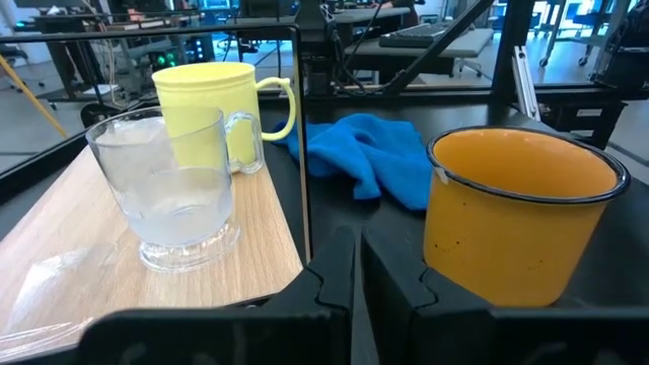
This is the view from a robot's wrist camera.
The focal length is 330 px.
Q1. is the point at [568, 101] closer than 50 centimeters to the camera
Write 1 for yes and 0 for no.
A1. 0

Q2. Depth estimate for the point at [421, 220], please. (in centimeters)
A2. 31.7 centimeters

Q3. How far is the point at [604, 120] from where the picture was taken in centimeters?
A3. 67.3 centimeters

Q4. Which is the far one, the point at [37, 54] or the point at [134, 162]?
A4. The point at [37, 54]

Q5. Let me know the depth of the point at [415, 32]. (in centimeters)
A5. 94.3 centimeters

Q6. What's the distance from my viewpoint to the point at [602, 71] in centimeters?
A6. 68.0 centimeters

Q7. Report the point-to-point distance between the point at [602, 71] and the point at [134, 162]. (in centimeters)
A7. 87.8 centimeters

